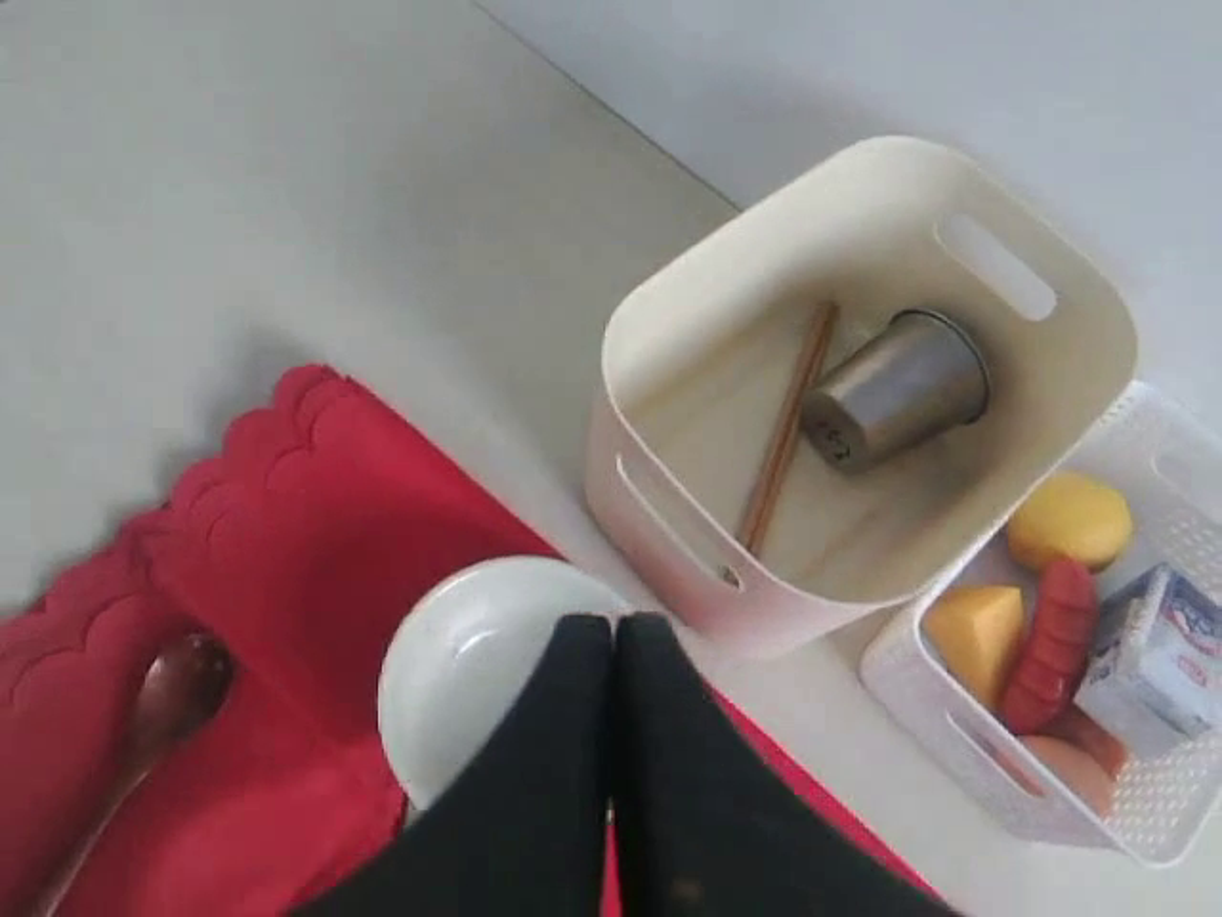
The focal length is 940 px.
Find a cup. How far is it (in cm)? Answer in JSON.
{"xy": [913, 383], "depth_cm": 52.5}
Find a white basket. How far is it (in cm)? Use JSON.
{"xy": [701, 342], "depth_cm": 53.0}
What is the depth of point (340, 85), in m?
0.649
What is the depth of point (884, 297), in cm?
57.8
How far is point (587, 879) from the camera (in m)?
0.065
